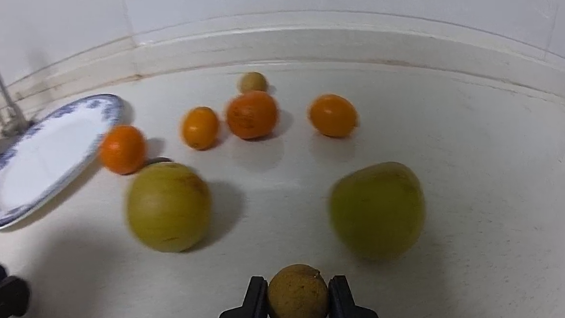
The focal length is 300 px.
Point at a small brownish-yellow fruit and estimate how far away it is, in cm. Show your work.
Location: (298, 296)
Edges: (267, 298), (328, 298)
Size in pixels = 328 - 267 = 61 px
Actual size ~ 2.2 cm
Depth = focal length * actual size / size in pixels = 300 * 2.2 / 61 = 10.8 cm
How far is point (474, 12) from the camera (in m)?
0.265
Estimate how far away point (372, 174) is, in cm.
13.1
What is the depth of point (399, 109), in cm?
25.4
